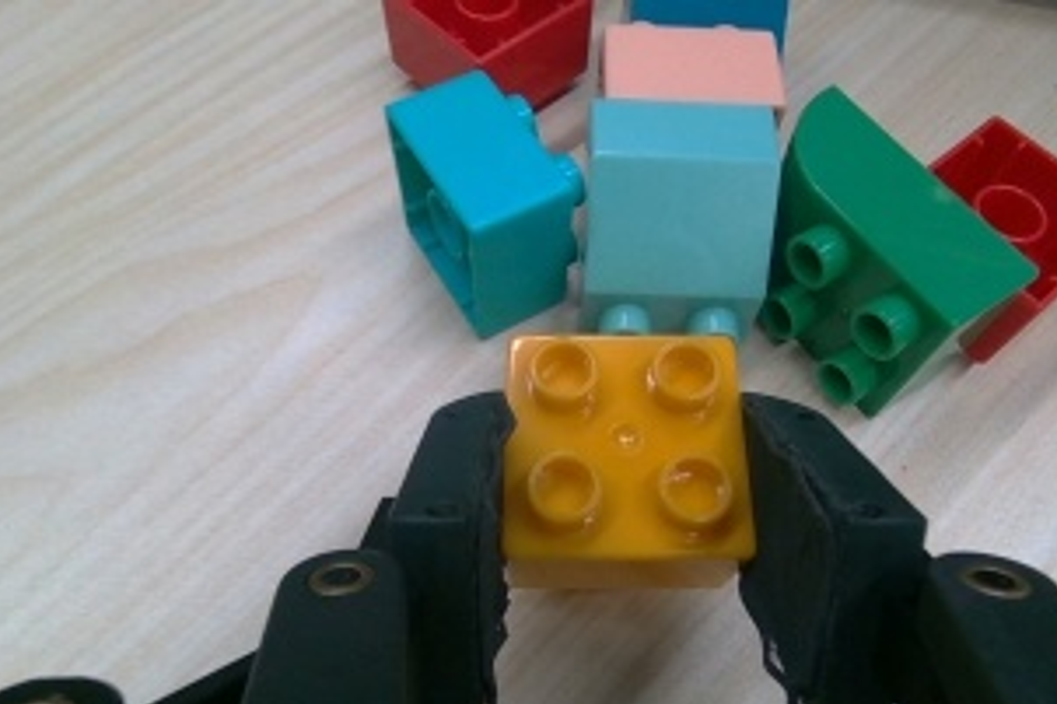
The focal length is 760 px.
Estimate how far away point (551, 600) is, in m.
0.124
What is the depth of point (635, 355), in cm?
9.5
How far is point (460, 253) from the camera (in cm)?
13.1
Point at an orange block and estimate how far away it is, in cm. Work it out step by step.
Position in the image: (624, 453)
Endpoints: (628, 337), (628, 586)
Size in pixels = 586 − 337 = 249 px
True size ≈ 3.1 cm
Depth = focal length × true size / size in pixels = 760 × 3.1 / 249 = 9.5 cm
